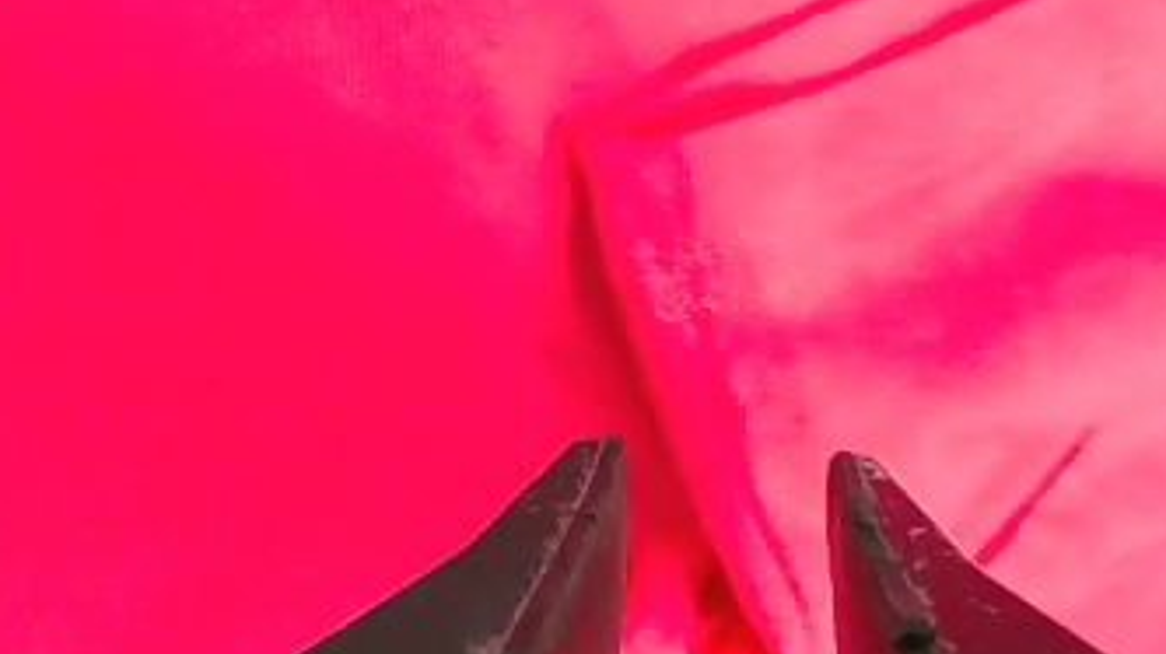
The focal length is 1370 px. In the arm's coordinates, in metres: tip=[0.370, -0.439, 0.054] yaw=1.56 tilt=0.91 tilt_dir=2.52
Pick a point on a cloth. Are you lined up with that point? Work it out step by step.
Cloth: at (873, 5)
Spot straight below the gripper: (582, 425)
Error right in the picture ≈ 0.037 m
Error up in the picture ≈ 0.053 m
Picture right, in the arm's axes = (cos(yaw), sin(yaw)) = (cos(1.56), sin(1.56)) = (0.011, 1.000)
Picture up, in the arm's axes = (-sin(yaw), cos(yaw)) = (-1.000, 0.011)
Move = error right × picture right + error up × picture up = 0.037 × (0.011, 1.000) + 0.053 × (-1.000, 0.011) = (-0.053, 0.038) m
Target = tip + move = (0.370, -0.439) + (-0.053, 0.038) = (0.317, -0.401) m
Length of the move = √((-0.053)² + 0.038²) = 0.065 m
Lined up (within 0.02 m)? 0.065 ≥ 0.02, so no
